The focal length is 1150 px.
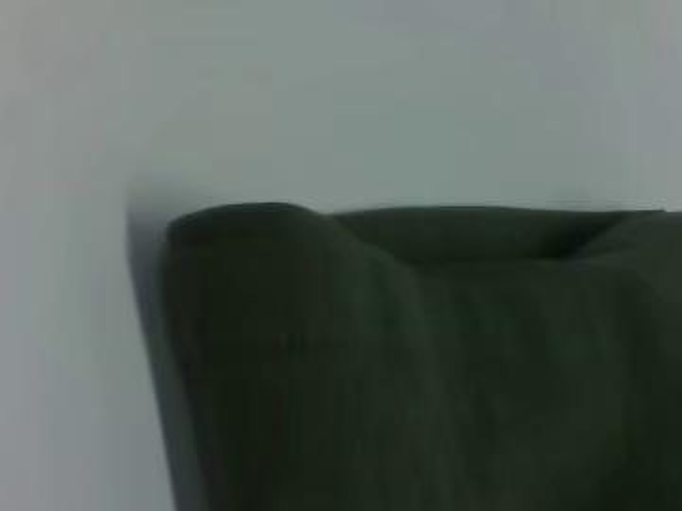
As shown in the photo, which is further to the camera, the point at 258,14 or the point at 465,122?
the point at 465,122

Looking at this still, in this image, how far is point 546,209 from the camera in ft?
1.10

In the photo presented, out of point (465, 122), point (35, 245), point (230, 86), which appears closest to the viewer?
point (35, 245)

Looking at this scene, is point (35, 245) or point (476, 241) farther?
point (476, 241)

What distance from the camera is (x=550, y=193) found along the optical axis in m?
0.34

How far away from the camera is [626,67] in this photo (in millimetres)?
412

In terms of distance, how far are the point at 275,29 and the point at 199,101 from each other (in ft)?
0.12

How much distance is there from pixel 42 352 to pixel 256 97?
0.09 m

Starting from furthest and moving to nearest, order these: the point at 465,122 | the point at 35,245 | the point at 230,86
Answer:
the point at 465,122
the point at 230,86
the point at 35,245

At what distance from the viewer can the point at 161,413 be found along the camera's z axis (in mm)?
202

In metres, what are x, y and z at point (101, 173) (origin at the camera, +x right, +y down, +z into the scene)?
(-0.044, -0.015, 0.209)

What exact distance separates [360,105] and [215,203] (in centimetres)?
6.4

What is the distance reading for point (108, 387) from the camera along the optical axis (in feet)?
0.64

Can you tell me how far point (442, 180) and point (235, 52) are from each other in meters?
0.07

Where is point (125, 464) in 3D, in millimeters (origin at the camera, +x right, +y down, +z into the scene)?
(-36, 36, 193)

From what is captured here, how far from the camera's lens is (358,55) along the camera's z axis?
286 millimetres

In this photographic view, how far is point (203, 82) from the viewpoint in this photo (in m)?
0.24

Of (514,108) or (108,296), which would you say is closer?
(108,296)

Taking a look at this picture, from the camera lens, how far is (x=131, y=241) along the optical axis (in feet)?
0.69

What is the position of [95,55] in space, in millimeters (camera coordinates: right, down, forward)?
(-46, -38, 217)

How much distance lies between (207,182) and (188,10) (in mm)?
39

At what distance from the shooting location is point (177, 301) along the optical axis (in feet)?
0.68

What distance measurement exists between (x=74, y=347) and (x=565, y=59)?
231mm
